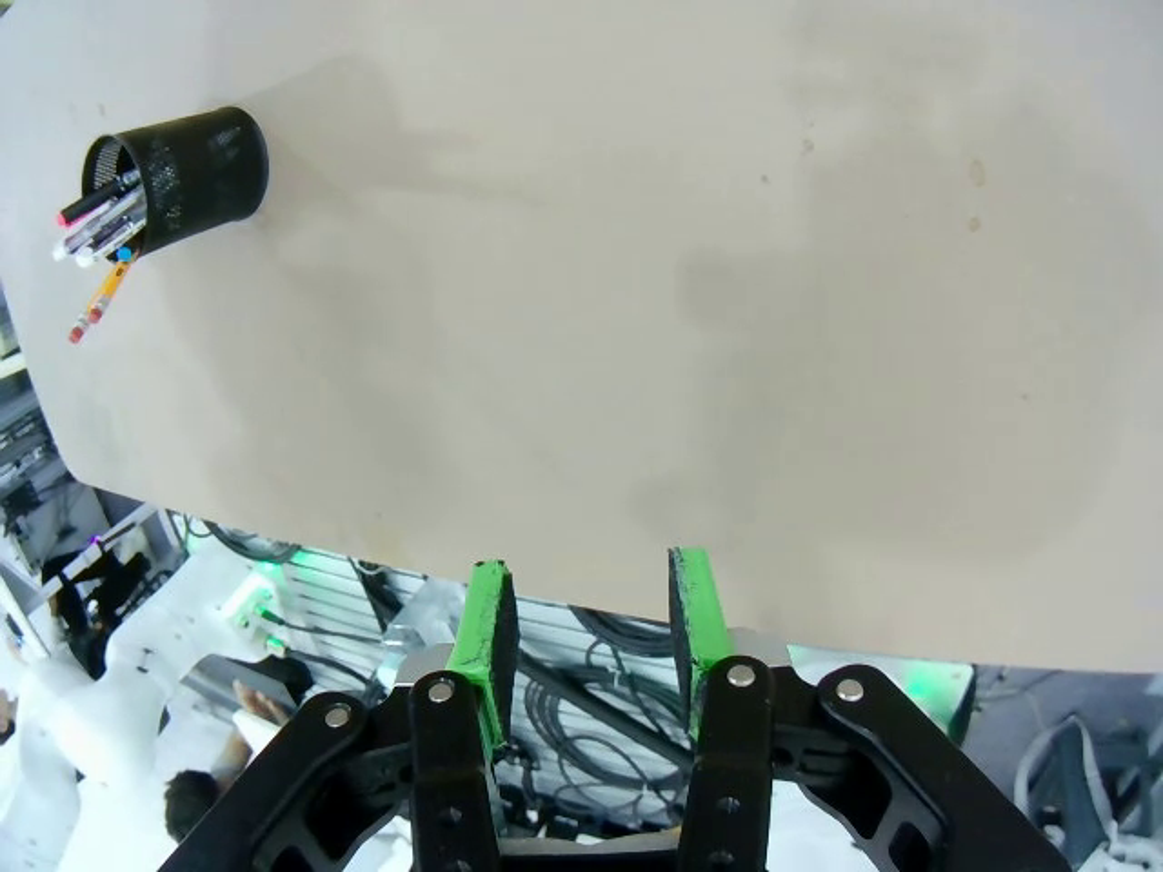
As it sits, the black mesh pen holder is 0.098 m tall.
